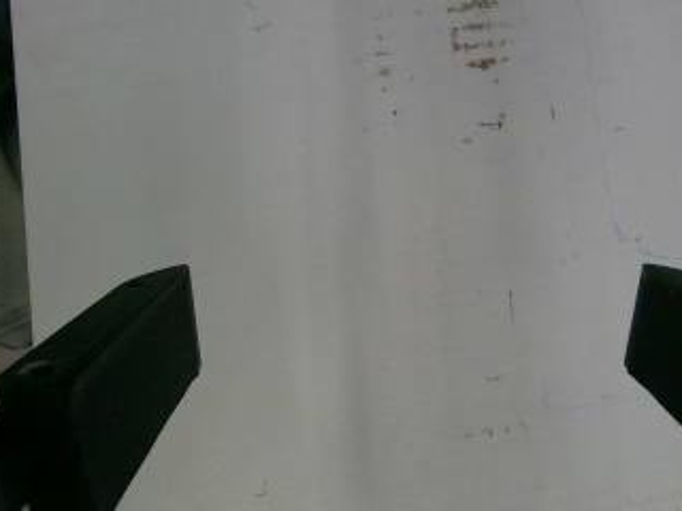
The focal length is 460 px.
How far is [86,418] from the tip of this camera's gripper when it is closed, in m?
0.071

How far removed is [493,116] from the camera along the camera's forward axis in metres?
0.246

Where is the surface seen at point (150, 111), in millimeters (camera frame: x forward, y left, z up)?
(240, 96, 73)

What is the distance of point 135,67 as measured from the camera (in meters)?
0.241

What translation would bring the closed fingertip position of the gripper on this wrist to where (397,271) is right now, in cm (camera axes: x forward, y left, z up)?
(12.8, -1.4, -0.2)

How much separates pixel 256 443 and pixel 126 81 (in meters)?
0.194

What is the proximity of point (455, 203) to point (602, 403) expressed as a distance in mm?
133

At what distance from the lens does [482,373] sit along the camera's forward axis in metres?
0.238

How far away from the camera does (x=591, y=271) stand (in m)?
0.243

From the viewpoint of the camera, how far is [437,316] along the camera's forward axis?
239 millimetres

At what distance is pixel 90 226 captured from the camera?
0.236 metres

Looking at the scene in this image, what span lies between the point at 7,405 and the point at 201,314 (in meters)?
0.178

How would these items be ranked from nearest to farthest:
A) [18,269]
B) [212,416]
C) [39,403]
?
[39,403], [212,416], [18,269]

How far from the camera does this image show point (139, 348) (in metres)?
0.075

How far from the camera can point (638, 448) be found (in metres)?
0.238

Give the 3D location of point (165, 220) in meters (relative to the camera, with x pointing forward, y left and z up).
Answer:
(0.237, 0.087, 0.018)

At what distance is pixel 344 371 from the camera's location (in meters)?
0.235

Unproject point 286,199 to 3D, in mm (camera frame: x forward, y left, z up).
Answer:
(240, 27, 29)

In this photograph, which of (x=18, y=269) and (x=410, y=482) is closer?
(x=410, y=482)

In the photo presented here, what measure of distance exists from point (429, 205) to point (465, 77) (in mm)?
73

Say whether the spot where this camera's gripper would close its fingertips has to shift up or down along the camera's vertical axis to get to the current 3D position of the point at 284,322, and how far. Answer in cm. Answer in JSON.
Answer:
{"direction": "down", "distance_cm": 2.7}

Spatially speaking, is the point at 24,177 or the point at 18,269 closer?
the point at 24,177

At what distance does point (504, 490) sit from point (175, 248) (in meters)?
0.209

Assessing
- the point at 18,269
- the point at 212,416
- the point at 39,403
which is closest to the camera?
the point at 39,403

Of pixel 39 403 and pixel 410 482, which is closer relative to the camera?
pixel 39 403

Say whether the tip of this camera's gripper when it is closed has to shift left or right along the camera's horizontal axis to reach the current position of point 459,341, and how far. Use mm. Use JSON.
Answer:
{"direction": "right", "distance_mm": 46}

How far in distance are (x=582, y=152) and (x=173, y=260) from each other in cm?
22.4
